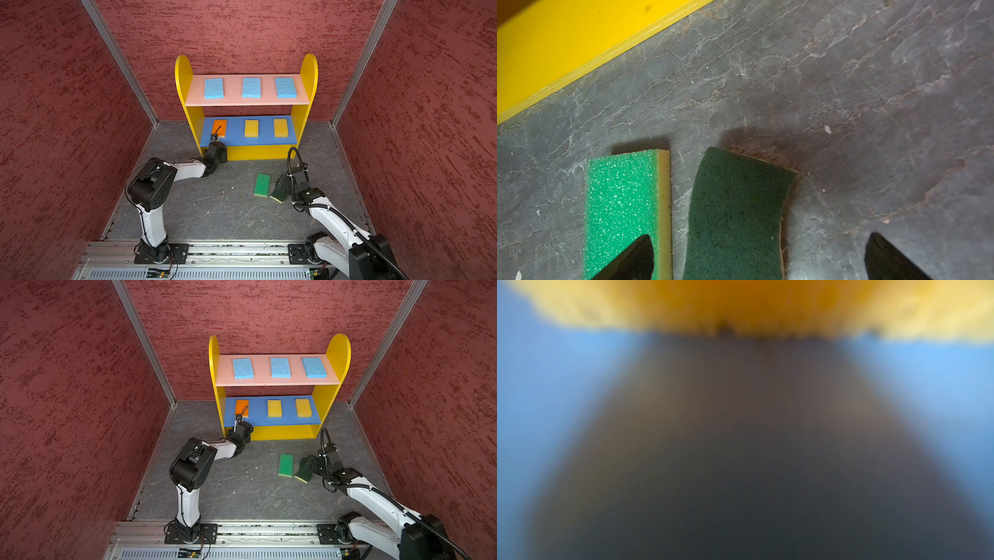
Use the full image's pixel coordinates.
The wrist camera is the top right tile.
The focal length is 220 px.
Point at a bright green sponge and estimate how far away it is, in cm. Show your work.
Position in the image: (623, 204)
Edge pixels: (582, 238), (671, 236)
Size in the image = √((671 - 582)² + (238 - 236)²) = 89 px
True size ≈ 7.4 cm
Depth = focal length × true size / size in the image = 220 × 7.4 / 89 = 18.3 cm
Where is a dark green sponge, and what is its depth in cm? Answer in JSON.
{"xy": [735, 238], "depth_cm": 13.9}
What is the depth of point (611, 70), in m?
0.226
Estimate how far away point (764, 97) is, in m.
0.176
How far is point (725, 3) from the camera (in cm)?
20.0
